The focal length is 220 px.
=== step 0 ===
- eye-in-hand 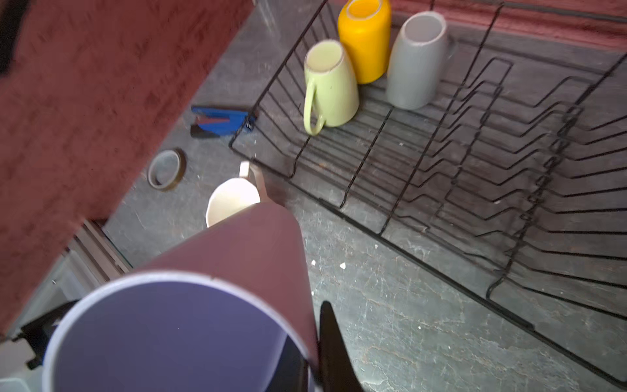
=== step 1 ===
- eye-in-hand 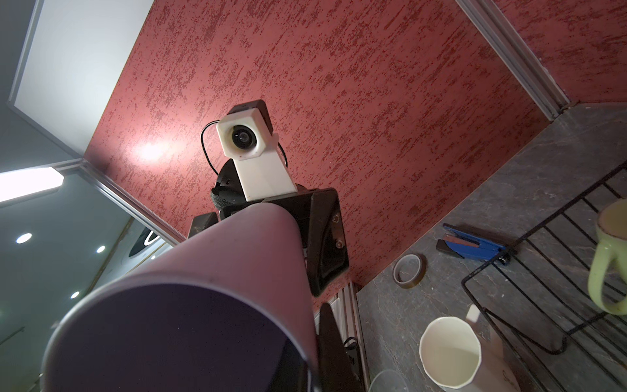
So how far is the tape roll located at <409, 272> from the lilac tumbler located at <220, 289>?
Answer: roughly 62.7 cm
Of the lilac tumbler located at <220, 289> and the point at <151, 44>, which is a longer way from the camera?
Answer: The point at <151, 44> sits farther back.
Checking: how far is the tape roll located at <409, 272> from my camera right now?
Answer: That's 58.6 cm.
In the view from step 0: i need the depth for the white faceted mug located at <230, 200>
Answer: About 33.2 cm from the camera.
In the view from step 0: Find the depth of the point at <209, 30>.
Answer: About 58.8 cm.
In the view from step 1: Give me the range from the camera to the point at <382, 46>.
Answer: The camera is 56.4 cm from the point at <382, 46>.
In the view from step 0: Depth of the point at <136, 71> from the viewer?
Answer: I'd say 49.5 cm.
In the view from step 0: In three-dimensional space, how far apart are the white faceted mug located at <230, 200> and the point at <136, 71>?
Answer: 41.2 cm or so.
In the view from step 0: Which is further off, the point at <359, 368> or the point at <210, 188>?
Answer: the point at <210, 188>
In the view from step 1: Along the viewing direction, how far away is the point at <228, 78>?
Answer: Maybe 61.2 cm.
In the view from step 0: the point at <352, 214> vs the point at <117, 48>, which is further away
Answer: The farther one is the point at <117, 48>.
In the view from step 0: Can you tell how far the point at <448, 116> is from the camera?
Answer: 37.0 cm.
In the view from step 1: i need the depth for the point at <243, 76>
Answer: Roughly 60.8 cm.
